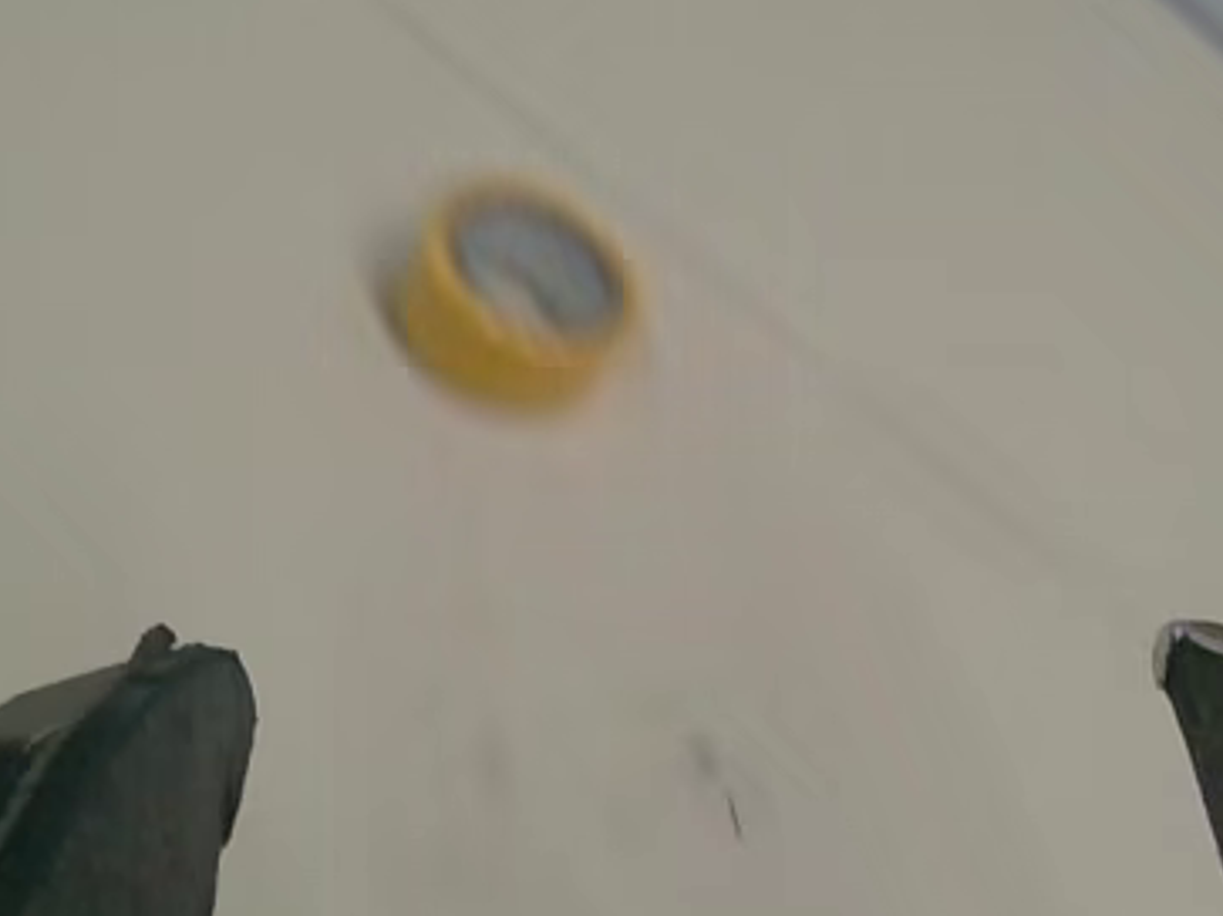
**How wide is the yellow tape roll, so I know how far to open the claw? I need it in m.**
0.042 m

**Can you tell how far the yellow tape roll is from the camera? I need it in m.**
0.254 m

